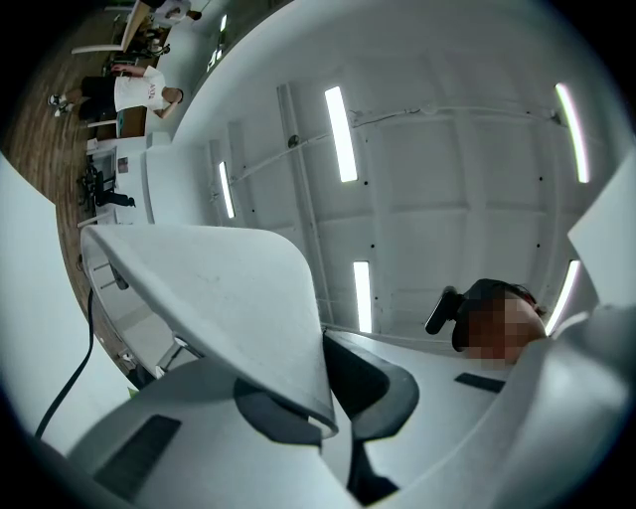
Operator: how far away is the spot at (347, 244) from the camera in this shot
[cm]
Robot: approx. 273 cm
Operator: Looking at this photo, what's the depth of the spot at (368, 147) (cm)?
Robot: approx. 199 cm
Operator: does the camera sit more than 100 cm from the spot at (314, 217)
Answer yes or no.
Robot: yes
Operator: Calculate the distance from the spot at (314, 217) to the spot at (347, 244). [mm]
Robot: approx. 777 mm
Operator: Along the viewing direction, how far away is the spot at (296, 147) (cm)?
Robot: approx. 180 cm
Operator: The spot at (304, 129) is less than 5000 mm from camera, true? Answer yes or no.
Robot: yes
